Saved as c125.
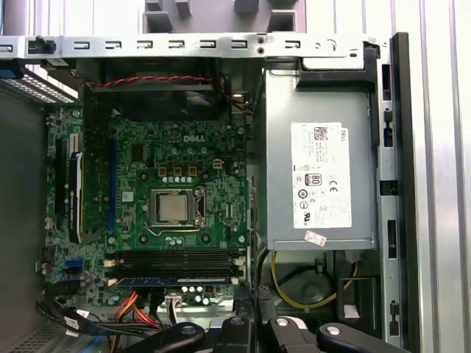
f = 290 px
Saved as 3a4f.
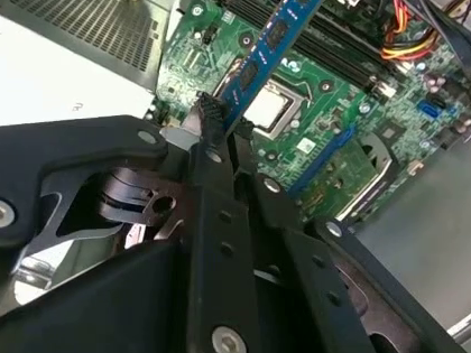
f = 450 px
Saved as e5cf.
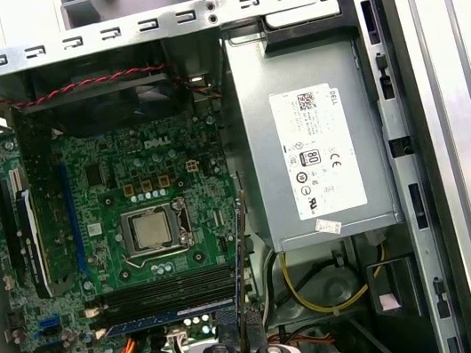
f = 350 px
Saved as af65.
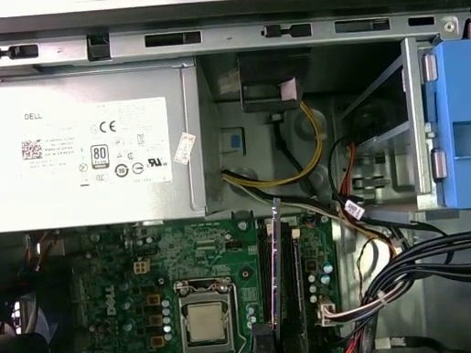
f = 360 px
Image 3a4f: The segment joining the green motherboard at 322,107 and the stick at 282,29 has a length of 227mm.
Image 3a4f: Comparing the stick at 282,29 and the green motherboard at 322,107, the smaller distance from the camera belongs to the stick.
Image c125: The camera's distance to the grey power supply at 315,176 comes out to 214mm.
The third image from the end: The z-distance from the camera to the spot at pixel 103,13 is 251mm.
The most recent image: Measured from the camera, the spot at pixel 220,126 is 338mm away.
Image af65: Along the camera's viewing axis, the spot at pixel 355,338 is 259mm out.
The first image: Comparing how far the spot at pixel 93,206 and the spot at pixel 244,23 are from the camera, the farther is the spot at pixel 244,23.
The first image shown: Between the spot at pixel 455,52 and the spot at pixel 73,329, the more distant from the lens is the spot at pixel 455,52.
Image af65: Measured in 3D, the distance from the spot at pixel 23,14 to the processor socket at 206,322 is 252mm.
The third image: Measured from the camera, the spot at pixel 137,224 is 341mm away.
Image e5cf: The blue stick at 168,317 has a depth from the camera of 324mm.
